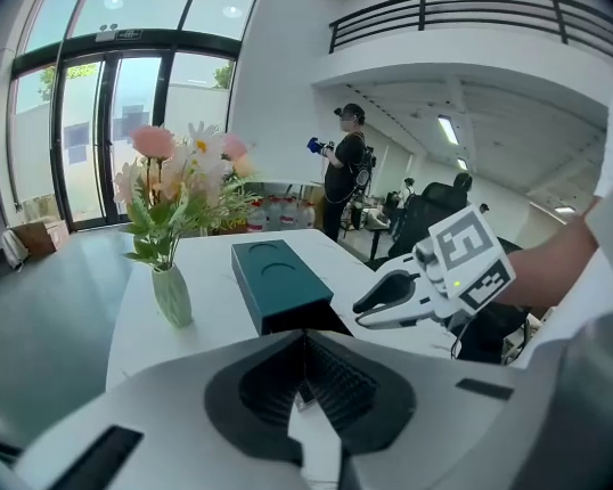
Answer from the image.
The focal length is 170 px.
Which of point (267,261) and point (163,307) is the camera farther from? Answer in JSON.
=> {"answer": "point (267,261)"}
please estimate depth for point (423,317)
Answer in centimetres. Answer in JSON.
=> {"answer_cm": 16.4}
How far do you reckon point (312,135) is from point (267,261) (centimetres)? Answer in JSON.
=> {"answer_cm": 306.2}
How much extra depth does point (312,135) have over point (146,250) (centimetres)? Answer in JSON.
=> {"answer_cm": 255.3}
